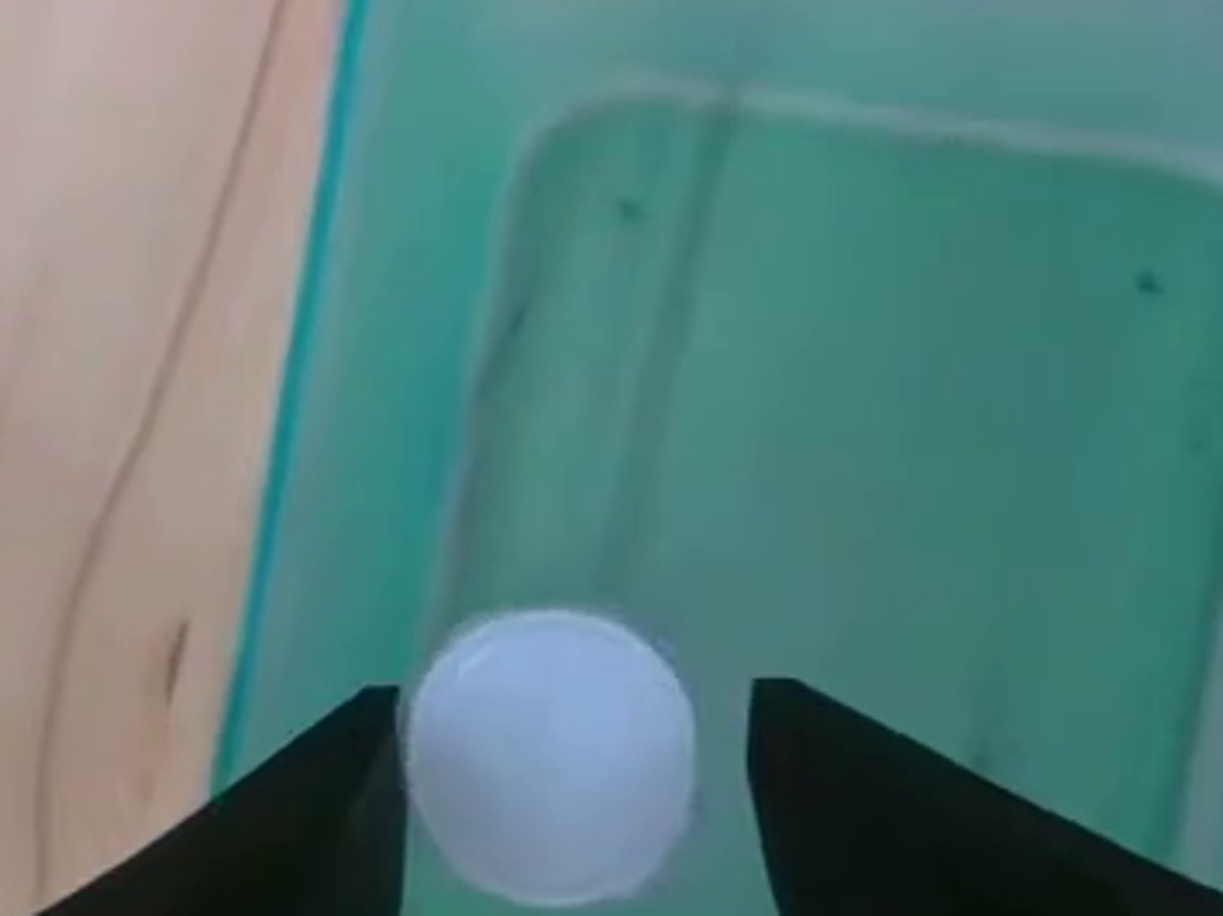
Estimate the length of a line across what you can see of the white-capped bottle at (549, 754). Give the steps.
Physical size ≈ 2.6 cm
Endpoints: (549, 611), (549, 907)
Size in the image = 907 - 611 = 296 px
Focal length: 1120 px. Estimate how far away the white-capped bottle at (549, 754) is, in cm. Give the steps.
Distance from the camera = focal length · physical size / size in the image = 1120 · 2.6 / 296 = 9.8 cm
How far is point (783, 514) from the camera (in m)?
0.160
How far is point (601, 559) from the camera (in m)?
0.162
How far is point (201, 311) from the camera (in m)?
0.171
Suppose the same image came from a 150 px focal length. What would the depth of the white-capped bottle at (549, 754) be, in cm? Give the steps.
Distance from the camera = focal length · physical size / size in the image = 150 · 2.6 / 296 = 1.3 cm
